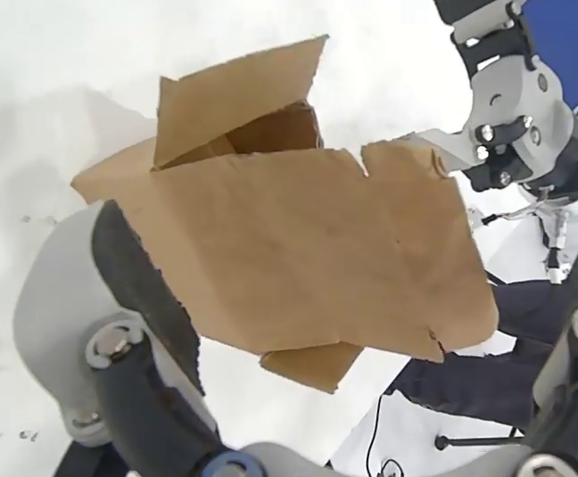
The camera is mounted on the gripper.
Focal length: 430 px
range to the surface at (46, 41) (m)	0.197
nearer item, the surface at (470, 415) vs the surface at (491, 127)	surface at (491, 127)
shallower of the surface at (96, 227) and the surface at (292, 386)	surface at (96, 227)
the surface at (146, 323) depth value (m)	0.085
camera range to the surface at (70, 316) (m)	0.082
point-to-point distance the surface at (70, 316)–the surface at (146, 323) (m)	0.012
